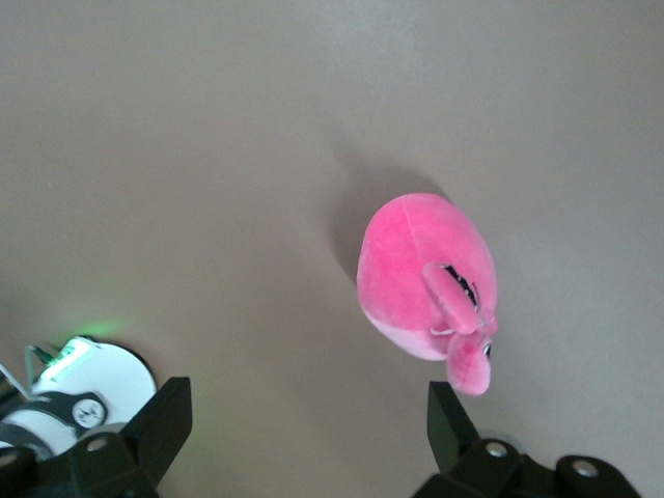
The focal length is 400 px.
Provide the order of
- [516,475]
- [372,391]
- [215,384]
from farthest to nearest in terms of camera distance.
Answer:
1. [215,384]
2. [372,391]
3. [516,475]

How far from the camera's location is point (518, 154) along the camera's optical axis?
445 mm

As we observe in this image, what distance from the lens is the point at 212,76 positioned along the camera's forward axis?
0.48 metres

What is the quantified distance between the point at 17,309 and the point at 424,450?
0.67 metres

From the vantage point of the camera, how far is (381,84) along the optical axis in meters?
0.45

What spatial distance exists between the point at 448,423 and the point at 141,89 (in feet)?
1.74

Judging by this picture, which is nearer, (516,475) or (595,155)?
(516,475)

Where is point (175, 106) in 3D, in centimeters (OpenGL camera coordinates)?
(-19.6, 18.2, -49.4)

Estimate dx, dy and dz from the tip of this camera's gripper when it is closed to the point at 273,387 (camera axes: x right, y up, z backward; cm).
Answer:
(-8.1, -13.6, -43.0)

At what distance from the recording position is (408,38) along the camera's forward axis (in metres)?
0.43

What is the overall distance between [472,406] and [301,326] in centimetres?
25.9

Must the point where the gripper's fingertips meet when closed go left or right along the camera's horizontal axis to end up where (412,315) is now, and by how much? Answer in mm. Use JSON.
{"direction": "right", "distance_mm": 82}

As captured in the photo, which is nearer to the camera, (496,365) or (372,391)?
(496,365)

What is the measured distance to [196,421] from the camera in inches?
25.13

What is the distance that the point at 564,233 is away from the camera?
1.514 ft

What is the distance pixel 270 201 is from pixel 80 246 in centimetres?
30.0

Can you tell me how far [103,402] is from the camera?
1.856 ft

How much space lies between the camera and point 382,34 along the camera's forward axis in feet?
1.42

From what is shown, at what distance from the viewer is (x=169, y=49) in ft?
1.56

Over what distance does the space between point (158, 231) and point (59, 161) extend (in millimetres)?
164

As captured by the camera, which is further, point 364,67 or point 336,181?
point 336,181

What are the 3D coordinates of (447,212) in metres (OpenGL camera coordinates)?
(0.113, 0.041, -0.402)

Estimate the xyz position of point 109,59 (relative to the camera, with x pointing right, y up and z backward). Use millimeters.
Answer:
(-277, 238, -490)

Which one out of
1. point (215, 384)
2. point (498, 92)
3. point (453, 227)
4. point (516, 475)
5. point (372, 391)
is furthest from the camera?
point (215, 384)

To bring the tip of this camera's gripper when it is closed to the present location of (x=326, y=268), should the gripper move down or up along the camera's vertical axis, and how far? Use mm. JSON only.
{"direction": "up", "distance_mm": 43}

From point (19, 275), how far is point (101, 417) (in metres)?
0.26

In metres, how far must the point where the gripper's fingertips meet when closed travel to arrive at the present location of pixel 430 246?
0.23
